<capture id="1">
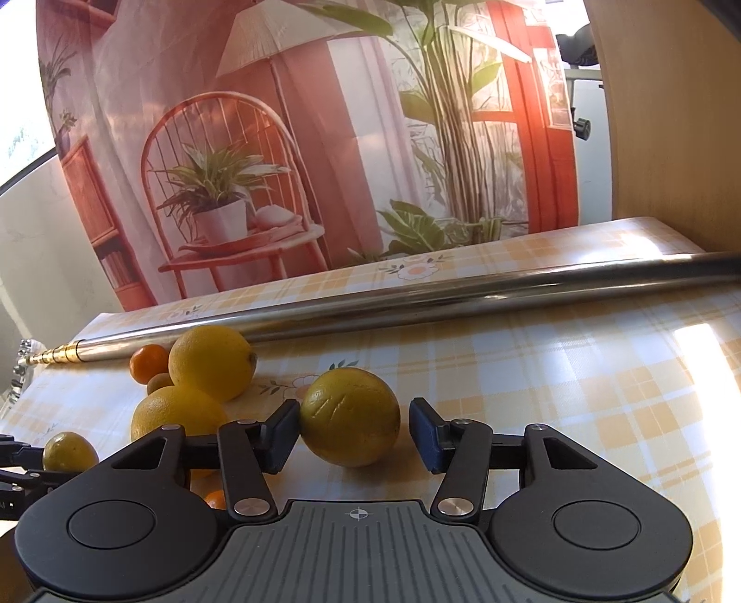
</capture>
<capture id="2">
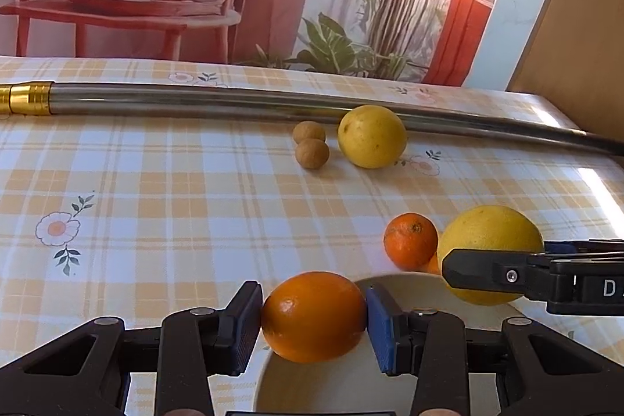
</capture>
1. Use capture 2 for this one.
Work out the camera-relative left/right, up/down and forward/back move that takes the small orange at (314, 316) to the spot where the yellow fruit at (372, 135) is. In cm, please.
4.9 cm right, then 8.1 cm up, then 22.3 cm forward
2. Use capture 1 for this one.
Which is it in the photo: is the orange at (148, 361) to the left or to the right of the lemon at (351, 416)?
left
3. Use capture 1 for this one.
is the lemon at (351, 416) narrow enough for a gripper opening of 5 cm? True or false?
true
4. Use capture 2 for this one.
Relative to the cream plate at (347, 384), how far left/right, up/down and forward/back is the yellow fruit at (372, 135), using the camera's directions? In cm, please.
3.1 cm right, then 14.8 cm up, then 13.4 cm forward
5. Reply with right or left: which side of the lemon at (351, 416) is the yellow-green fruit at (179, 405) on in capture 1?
left
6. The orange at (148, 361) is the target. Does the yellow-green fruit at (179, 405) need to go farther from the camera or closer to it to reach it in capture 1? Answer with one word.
farther
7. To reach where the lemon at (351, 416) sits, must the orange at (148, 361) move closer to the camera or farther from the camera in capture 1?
closer
